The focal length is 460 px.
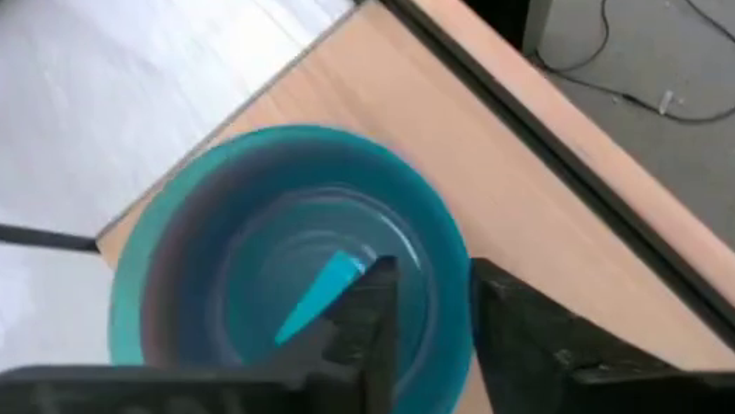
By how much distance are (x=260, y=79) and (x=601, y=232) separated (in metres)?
0.232

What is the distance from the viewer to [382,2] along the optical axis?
245 mm

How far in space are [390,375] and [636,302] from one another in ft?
0.462

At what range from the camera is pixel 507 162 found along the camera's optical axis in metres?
0.206

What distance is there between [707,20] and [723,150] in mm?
313

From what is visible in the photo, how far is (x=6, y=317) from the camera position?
0.318 metres

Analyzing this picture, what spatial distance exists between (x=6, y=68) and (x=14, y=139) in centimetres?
6.7

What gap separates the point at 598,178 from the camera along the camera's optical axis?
206 millimetres

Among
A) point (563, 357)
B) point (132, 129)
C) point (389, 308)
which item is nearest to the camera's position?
point (563, 357)

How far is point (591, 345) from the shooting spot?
6.2 centimetres

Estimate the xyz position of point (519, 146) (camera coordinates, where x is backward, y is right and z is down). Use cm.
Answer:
(-20.6, 7.1, -2.8)

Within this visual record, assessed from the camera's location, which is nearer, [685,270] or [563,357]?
[563,357]

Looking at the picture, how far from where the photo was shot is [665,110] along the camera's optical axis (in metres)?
0.973

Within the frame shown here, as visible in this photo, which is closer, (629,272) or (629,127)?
(629,272)

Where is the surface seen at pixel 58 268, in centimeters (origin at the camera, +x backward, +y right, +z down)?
(-31.7, -20.9, 4.2)

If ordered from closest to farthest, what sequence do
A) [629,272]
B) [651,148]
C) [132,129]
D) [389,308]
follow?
[389,308] → [629,272] → [132,129] → [651,148]

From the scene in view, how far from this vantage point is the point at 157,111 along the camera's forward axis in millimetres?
325

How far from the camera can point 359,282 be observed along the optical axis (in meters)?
0.089

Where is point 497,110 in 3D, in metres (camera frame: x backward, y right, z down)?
(-0.215, 0.063, -0.047)

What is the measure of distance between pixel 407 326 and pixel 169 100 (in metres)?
0.260

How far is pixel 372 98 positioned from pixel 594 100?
0.963m

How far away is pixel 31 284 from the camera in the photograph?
319 mm

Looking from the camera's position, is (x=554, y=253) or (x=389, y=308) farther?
(x=554, y=253)
